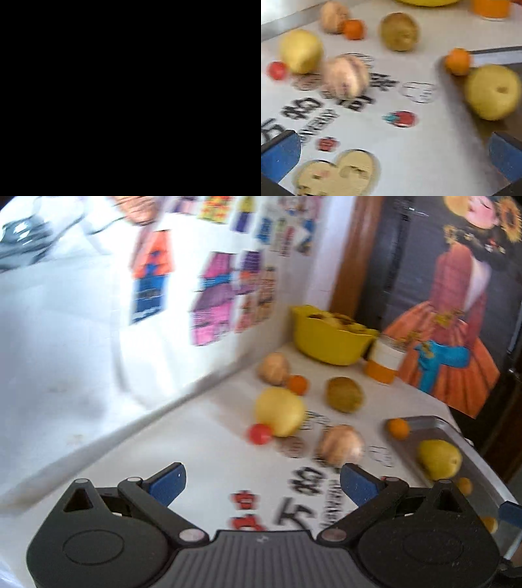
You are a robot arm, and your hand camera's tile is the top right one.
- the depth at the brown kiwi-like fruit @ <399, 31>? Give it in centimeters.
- I'd estimate 39.4 centimeters.
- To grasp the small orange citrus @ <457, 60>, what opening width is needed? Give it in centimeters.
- That'd be about 3.3 centimeters.
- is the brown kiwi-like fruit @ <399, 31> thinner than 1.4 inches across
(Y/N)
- N.
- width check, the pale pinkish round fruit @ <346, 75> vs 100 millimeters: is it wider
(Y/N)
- N.
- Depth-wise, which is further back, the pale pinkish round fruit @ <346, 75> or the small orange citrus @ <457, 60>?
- My answer is the small orange citrus.
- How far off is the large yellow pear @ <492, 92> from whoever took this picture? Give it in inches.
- It's about 10.0 inches away.
